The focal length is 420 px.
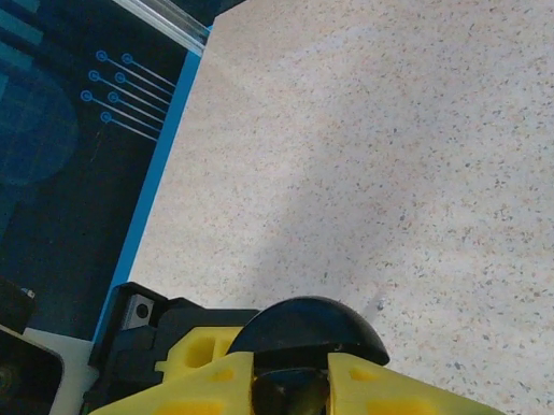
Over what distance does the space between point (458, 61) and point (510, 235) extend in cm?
15.9

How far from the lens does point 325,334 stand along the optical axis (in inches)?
3.95

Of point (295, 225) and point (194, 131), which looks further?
point (194, 131)

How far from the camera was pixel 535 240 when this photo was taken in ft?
0.85

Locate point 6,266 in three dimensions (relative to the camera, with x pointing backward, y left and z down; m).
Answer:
(-0.627, 0.401, 0.087)

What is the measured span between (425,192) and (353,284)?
0.09 metres

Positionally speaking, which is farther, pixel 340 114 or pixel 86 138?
pixel 86 138

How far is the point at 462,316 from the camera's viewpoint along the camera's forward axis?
0.907 feet

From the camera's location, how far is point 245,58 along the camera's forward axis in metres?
0.62

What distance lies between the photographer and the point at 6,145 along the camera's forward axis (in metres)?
0.63

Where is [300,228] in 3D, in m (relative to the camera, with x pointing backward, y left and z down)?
(-0.417, -0.024, 0.021)

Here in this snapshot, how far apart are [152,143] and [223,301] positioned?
0.41m

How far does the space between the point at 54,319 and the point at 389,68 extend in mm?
620

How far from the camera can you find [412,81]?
1.235 feet

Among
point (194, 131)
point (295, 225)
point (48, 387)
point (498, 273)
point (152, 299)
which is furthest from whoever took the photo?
point (194, 131)

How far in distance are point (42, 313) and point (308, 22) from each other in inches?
22.97

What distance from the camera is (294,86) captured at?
507mm

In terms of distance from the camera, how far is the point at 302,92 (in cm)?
49.0

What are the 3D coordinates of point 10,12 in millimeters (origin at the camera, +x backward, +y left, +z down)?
(-627, 390, -286)

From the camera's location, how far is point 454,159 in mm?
321

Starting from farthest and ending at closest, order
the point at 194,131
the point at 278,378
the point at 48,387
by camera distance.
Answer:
the point at 194,131 > the point at 48,387 > the point at 278,378

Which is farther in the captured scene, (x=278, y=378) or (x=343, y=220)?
(x=343, y=220)

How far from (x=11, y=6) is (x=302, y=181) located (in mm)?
530
